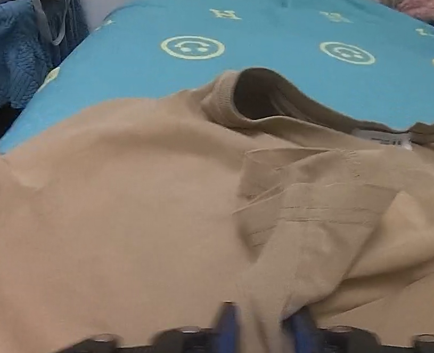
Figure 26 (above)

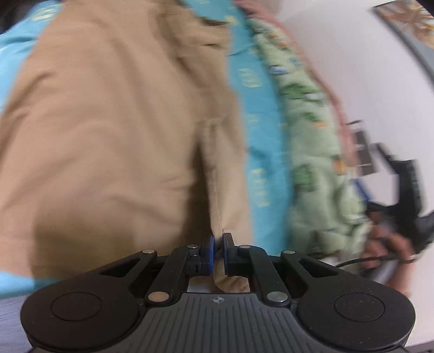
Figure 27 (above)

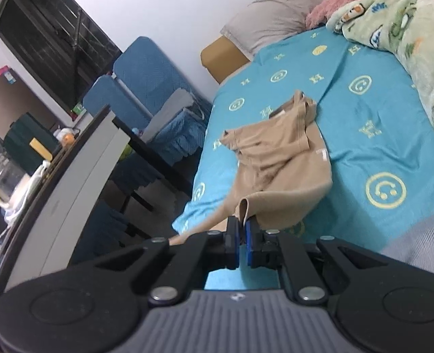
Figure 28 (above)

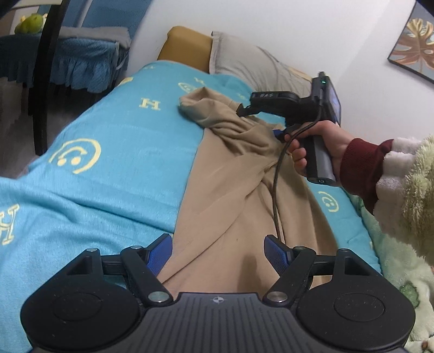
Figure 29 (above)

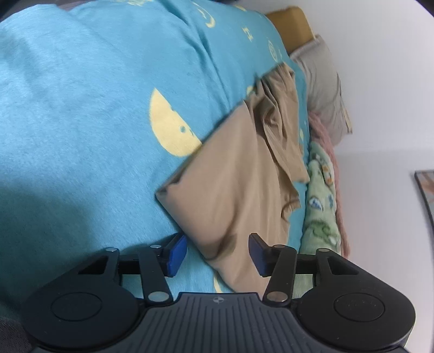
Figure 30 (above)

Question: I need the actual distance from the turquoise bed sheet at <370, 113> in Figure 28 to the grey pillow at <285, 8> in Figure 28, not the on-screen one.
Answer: About 0.855 metres.

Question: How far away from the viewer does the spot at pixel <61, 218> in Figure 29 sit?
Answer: The camera is 0.125 metres from the spot at pixel <61, 218> in Figure 29.

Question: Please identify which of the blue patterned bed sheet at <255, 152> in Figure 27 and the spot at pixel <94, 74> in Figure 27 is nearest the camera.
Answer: Looks like the spot at pixel <94, 74> in Figure 27.

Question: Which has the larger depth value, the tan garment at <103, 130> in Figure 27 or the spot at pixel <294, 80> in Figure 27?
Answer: I'd go with the spot at pixel <294, 80> in Figure 27.

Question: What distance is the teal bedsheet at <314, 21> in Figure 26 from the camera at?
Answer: I'd say 0.587 metres.

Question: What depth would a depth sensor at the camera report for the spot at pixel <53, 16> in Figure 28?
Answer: The depth is 1.379 metres.

